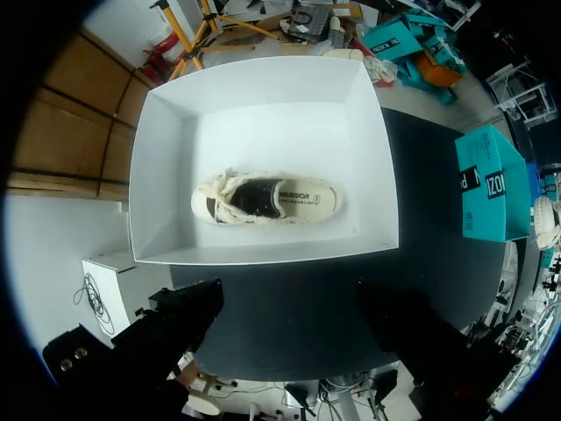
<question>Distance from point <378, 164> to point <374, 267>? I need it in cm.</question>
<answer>21.6</answer>
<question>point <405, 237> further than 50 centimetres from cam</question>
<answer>No.</answer>
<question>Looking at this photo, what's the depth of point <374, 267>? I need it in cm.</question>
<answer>34.3</answer>
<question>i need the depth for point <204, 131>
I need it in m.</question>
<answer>0.338</answer>
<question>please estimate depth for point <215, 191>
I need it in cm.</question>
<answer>26.1</answer>
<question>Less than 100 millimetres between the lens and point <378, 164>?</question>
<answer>No.</answer>
